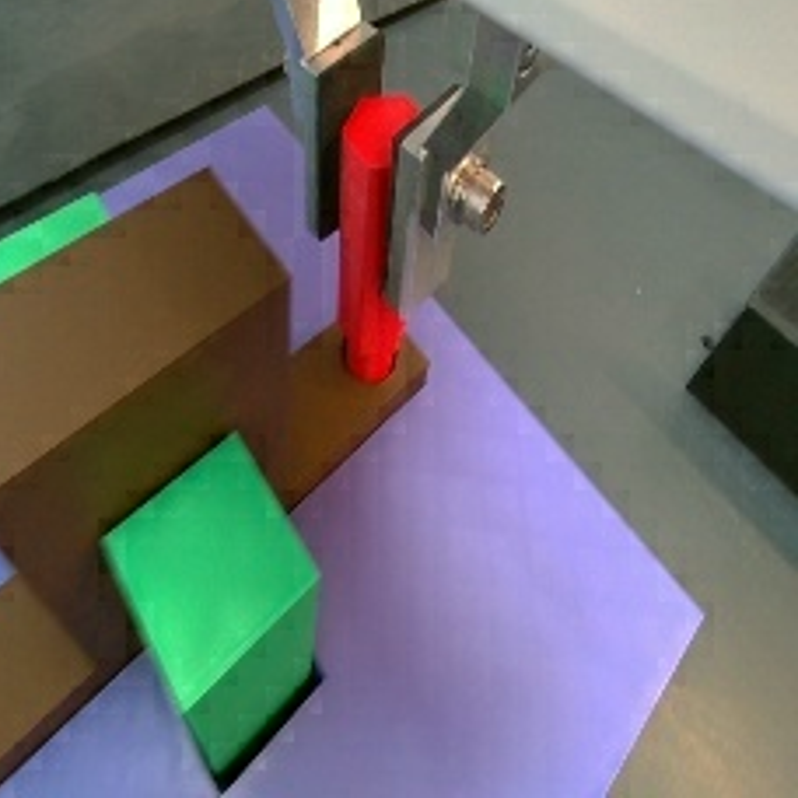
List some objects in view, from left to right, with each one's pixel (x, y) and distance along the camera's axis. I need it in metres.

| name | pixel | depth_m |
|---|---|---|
| green block | [218, 582] | 0.100 |
| brown block | [330, 414] | 0.173 |
| purple board | [491, 628] | 0.157 |
| black block | [750, 383] | 0.246 |

